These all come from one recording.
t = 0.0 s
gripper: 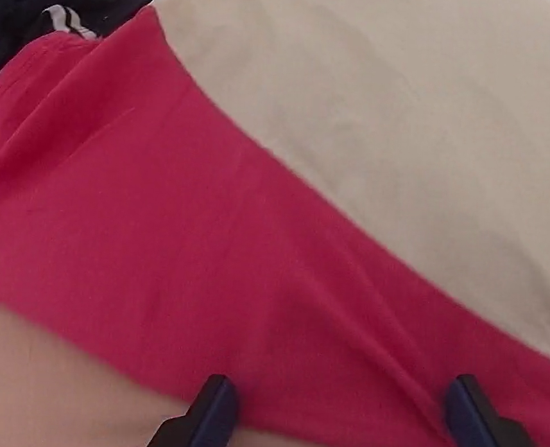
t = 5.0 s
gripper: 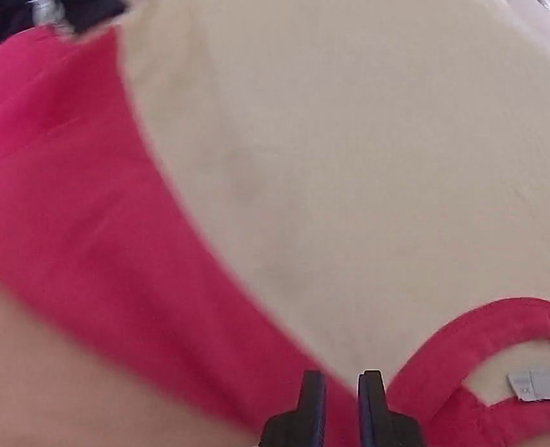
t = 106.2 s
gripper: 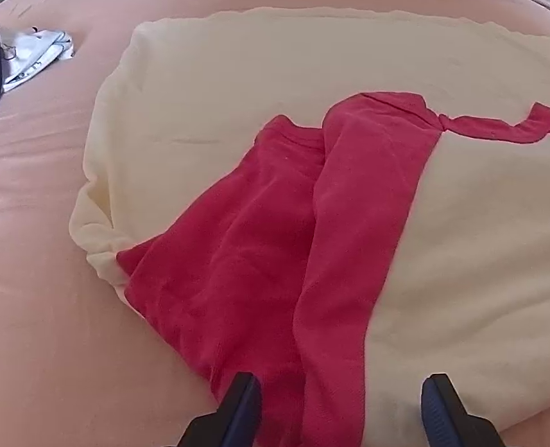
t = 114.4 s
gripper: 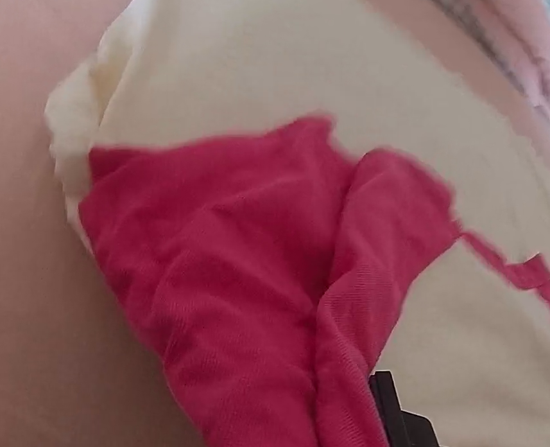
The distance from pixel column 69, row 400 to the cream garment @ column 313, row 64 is 233 millimeters.
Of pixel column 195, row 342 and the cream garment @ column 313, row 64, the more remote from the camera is the cream garment @ column 313, row 64.
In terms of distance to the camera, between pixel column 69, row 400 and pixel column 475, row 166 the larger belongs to pixel column 475, row 166.
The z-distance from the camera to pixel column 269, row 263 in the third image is 152 millimeters.
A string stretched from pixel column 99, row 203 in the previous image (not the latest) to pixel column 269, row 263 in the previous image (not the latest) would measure 109 millimeters.
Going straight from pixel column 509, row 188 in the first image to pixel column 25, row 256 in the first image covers 194 millimeters.
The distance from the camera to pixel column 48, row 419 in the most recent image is 96 millimeters.
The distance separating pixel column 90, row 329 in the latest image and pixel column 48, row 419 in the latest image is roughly 33 millimeters.
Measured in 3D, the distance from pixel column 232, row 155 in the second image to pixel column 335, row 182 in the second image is 63 millimeters.
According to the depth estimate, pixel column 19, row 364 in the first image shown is 124 millimeters from the camera.
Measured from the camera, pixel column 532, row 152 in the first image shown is 138 millimeters away.
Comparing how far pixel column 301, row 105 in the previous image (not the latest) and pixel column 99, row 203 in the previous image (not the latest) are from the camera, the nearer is pixel column 99, row 203 in the previous image (not the latest).
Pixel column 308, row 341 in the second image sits 174 millimeters from the camera.
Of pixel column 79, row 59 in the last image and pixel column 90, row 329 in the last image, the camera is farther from pixel column 79, row 59 in the last image.
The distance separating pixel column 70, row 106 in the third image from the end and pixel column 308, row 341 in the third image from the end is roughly 227 millimeters.
